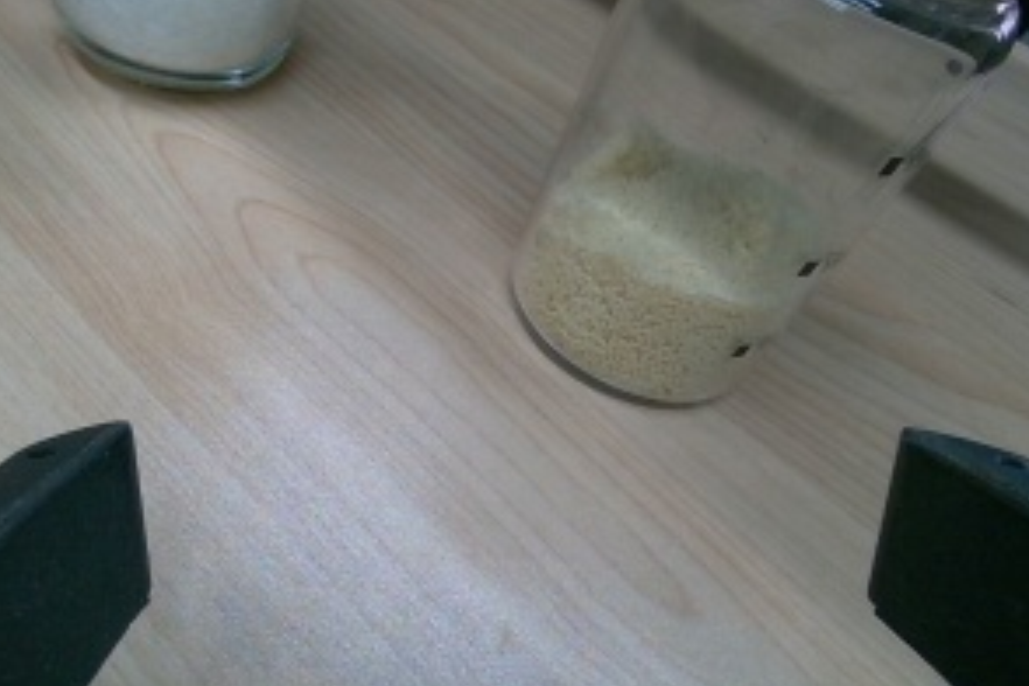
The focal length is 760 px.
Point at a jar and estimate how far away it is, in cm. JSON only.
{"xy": [187, 33], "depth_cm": 17.9}
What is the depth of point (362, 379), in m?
0.15
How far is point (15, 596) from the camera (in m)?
0.06
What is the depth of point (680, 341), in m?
0.15
